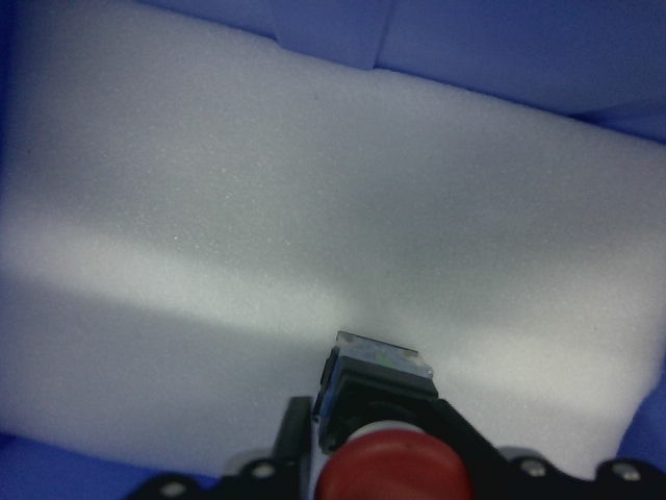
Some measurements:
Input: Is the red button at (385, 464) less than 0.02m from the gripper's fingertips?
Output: no
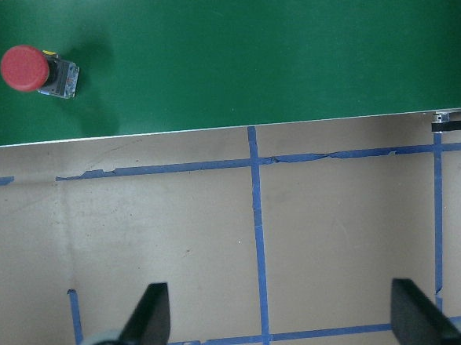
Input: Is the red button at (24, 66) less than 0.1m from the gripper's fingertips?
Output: no
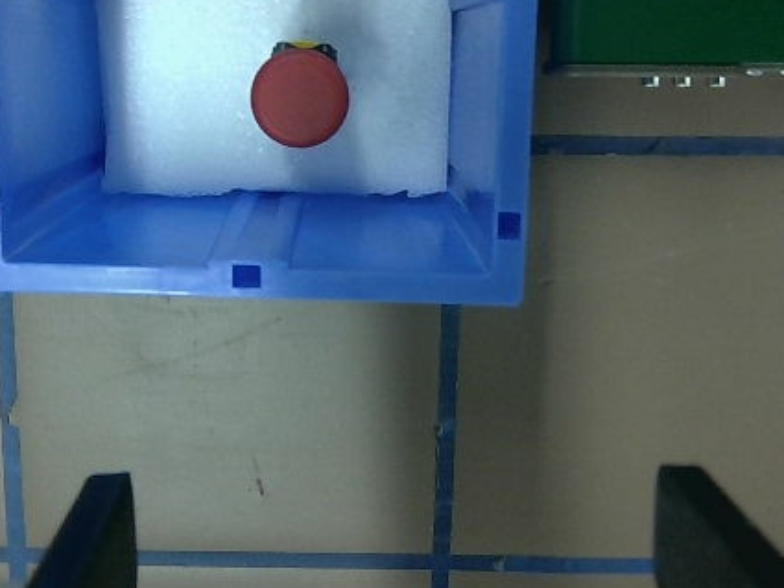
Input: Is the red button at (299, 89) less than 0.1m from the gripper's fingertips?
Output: no
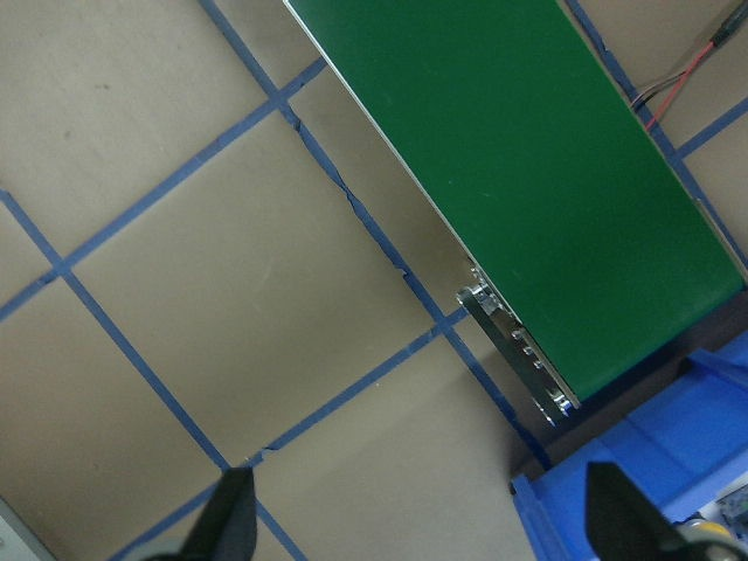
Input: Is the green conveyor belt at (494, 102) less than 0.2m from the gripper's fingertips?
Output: no
